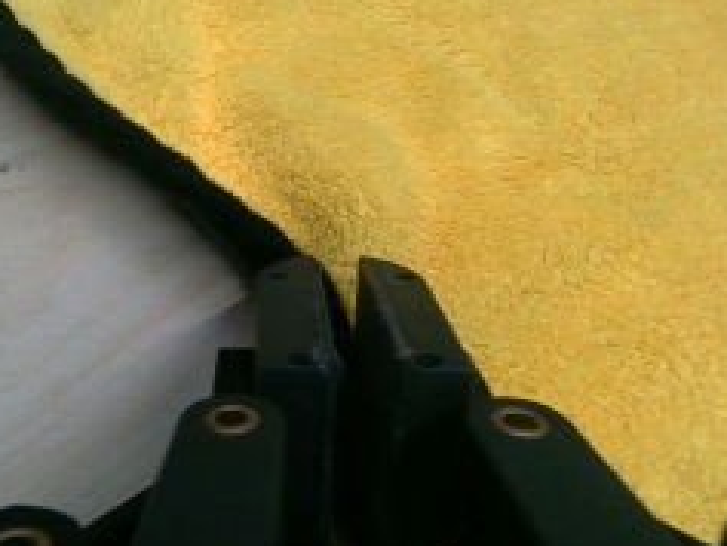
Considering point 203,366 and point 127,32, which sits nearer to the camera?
point 203,366

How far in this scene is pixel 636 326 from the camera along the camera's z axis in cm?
13.4

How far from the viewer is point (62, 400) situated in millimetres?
98

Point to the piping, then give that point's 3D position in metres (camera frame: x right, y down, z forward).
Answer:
(87, 111), at (-0.051, -0.030, 0.117)

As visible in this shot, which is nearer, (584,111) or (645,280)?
(645,280)

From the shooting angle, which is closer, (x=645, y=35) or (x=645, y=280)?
(x=645, y=280)

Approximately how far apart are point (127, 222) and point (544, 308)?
0.08 m

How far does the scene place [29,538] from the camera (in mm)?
55

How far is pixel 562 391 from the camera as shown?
122 millimetres

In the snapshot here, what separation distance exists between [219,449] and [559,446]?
3.4 centimetres

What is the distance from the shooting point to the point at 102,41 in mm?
127

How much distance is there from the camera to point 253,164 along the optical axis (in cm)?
11.7

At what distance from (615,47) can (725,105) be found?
0.03 metres

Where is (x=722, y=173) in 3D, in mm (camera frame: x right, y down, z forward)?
(81, -23, 164)

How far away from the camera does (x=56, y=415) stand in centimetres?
9.7

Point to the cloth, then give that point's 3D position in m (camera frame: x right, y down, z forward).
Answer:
(547, 133), at (0.041, -0.032, 0.158)

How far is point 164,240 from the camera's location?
0.12 metres

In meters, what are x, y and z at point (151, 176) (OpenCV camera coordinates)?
(-0.038, -0.018, 0.117)

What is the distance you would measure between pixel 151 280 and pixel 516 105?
0.313 ft
